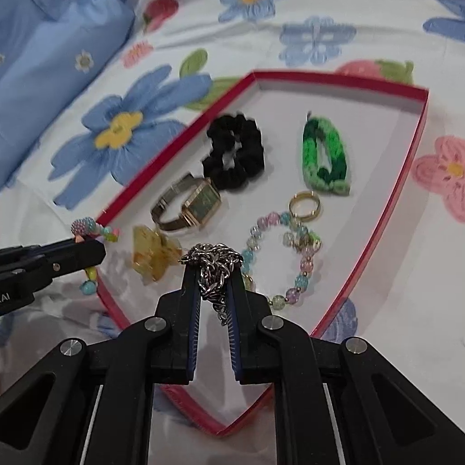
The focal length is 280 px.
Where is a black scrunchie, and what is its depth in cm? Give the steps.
Position in the image: (235, 151)
Endpoints: (208, 153), (264, 151)
Size in the image = √((264 - 208)² + (153 - 151)²) = 56 px
True size ≈ 5.2 cm
Depth = focal length · true size / size in the image = 280 · 5.2 / 56 = 26.0 cm
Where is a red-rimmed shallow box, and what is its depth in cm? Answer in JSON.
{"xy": [411, 145], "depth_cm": 14.6}
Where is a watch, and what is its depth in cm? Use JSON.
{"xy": [195, 205], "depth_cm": 21.5}
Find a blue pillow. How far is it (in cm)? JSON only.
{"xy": [6, 80], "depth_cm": 47.5}
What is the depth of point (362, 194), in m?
0.174
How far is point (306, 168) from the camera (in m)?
0.204
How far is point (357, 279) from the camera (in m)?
0.136
